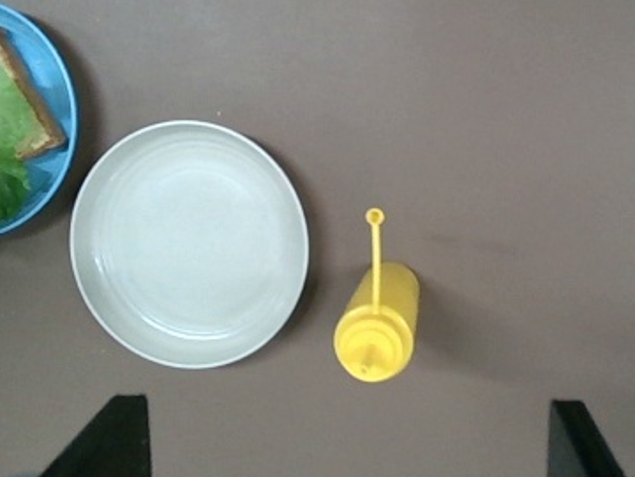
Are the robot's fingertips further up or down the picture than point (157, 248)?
down
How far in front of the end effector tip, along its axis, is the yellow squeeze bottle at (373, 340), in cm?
23.8 cm
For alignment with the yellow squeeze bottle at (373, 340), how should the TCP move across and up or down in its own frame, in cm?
left by 0.3 cm, then down by 7.3 cm
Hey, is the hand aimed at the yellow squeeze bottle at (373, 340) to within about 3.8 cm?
no
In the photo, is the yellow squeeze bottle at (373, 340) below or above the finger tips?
above
